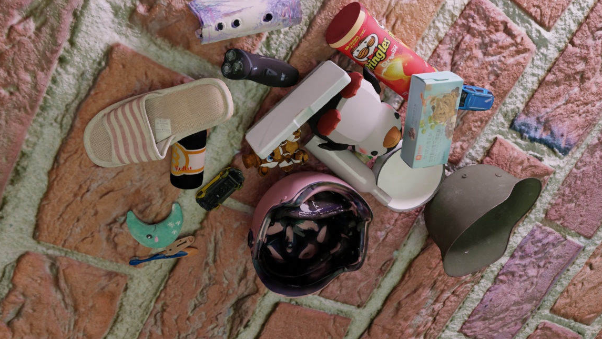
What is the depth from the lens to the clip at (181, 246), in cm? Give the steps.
Edges: (164, 250), (194, 240)
Real span parallel to the image plane ≈ 6.2 cm
Apparent span = √((194 - 164)² + (250 - 240)²) = 32 px
Focal length ≈ 480 px
Depth = focal length × real span / apparent span = 480 × 6.2 / 32 = 93.0 cm
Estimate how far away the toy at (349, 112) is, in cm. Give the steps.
Edges: (308, 121), (401, 121)
Real span parallel to the image plane ≈ 17.1 cm
Apparent span = 401 - 308 = 93 px
Depth = focal length × real span / apparent span = 480 × 17.1 / 93 = 88.3 cm
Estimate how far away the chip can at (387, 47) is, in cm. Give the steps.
Edges: (334, 16), (409, 82)
Real span parallel to the image plane ≈ 18.0 cm
Apparent span = √((409 - 334)² + (82 - 16)²) = 100 px
Depth = focal length × real span / apparent span = 480 × 18.0 / 100 = 86.4 cm
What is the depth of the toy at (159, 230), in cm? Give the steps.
Edges: (125, 221), (183, 220)
Real span parallel to the image plane ≈ 11.0 cm
Apparent span = √((183 - 125)² + (221 - 220)²) = 58 px
Depth = focal length × real span / apparent span = 480 × 11.0 / 58 = 91.0 cm
